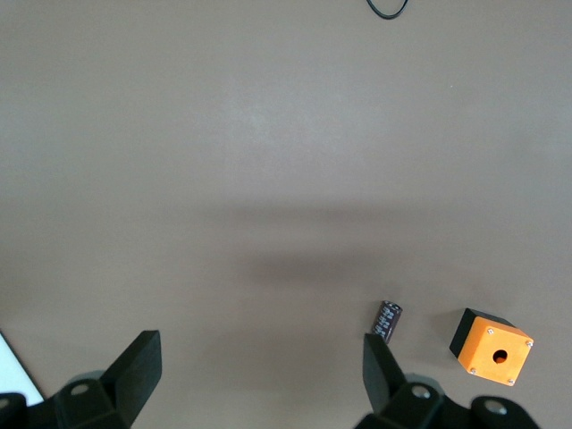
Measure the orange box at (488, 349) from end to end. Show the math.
Actual size ≈ 9.1 cm
Endpoints: (478, 375), (502, 319)
Apparent size = sqrt((502 - 478)^2 + (375 - 319)^2) = 61 px
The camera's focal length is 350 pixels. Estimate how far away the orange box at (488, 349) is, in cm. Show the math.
Distance = focal length * actual size / apparent size = 350 * 9.1 / 61 = 52.2 cm
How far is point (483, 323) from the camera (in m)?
0.499
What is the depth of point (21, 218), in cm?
54.4
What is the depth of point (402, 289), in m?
0.546
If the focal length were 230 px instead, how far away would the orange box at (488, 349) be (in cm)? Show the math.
Distance = focal length * actual size / apparent size = 230 * 9.1 / 61 = 34.3 cm
